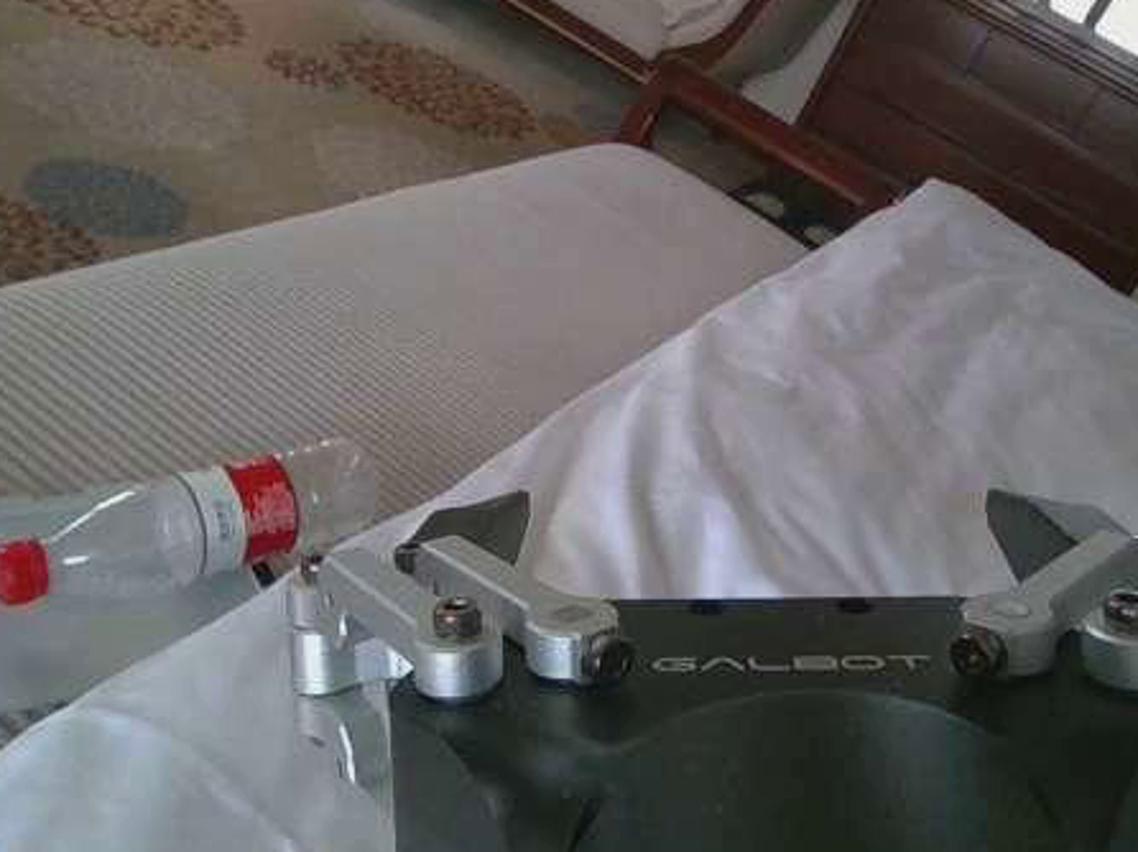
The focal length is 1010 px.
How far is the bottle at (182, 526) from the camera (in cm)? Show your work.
Real size ≈ 6.1 cm
Endpoints: (171, 475), (195, 579)
Apparent size = √((195 - 171)² + (579 - 475)²) = 107 px
Distance from the camera = focal length × real size / apparent size = 1010 × 6.1 / 107 = 57.6 cm
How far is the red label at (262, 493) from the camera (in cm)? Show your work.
Real size ≈ 5.7 cm
Endpoints: (256, 459), (274, 552)
Apparent size = √((274 - 256)² + (552 - 459)²) = 95 px
Distance from the camera = focal length × real size / apparent size = 1010 × 5.7 / 95 = 60.6 cm
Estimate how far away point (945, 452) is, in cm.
80.8
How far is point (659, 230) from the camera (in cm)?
143.6
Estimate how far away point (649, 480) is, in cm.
58.9
